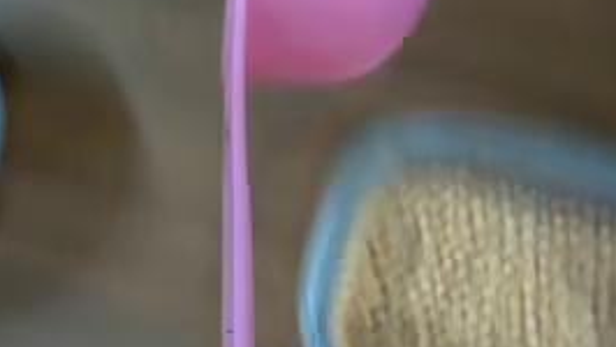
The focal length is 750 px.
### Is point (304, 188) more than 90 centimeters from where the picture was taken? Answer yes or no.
No.

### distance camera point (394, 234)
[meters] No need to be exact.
0.31 meters.

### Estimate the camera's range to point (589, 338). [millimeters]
312 millimeters.

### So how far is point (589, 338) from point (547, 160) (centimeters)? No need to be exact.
8 centimeters.

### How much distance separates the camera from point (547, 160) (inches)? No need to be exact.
11 inches.

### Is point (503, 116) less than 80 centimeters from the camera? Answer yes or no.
Yes.

